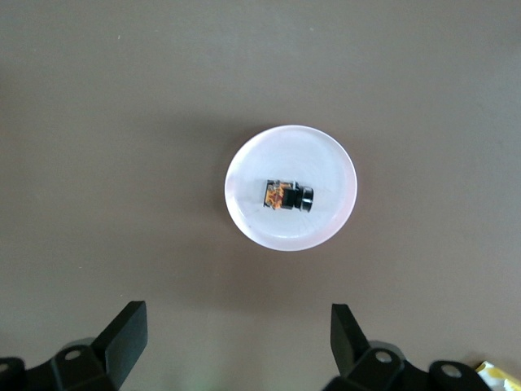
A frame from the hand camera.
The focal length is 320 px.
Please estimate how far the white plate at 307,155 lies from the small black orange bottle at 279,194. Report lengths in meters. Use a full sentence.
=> The distance of the white plate at 307,155 from the small black orange bottle at 279,194 is about 0.066 metres.
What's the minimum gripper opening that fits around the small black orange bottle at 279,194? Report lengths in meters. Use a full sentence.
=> A gripper closing on the small black orange bottle at 279,194 needs an opening of about 0.038 metres.
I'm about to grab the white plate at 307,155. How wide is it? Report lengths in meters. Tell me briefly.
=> The white plate at 307,155 has a width of 0.186 metres.
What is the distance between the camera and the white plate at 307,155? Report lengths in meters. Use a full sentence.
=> The camera is separated from the white plate at 307,155 by 0.438 metres.
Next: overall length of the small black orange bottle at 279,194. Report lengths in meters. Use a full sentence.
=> Tip to tip, the small black orange bottle at 279,194 measures about 0.065 metres.
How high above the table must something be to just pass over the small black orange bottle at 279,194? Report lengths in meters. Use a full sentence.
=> The top of the small black orange bottle at 279,194 is 0.029 metres above the table.
